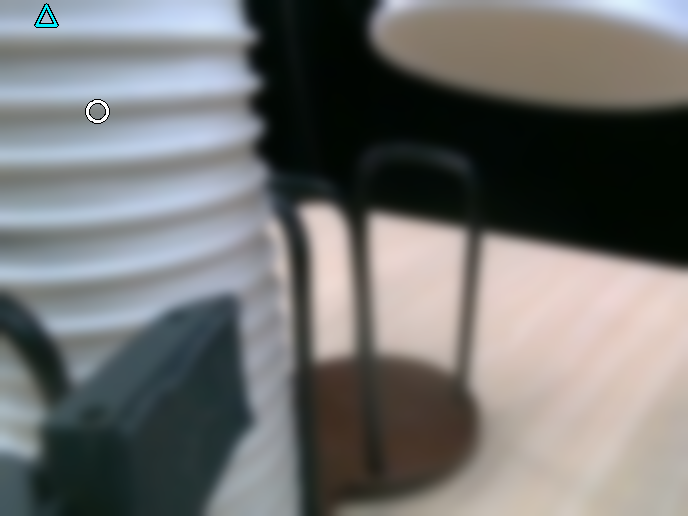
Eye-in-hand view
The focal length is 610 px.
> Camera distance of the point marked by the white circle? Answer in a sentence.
In camera coordinates, the point marked by the white circle has a depth of 13.7 centimetres.
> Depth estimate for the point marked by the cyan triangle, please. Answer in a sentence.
The depth of the point marked by the cyan triangle is 13.0 centimetres.
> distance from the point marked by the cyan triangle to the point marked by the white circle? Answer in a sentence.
Taking depth into account, the point marked by the cyan triangle and the point marked by the white circle are 1.9 centimetres apart.
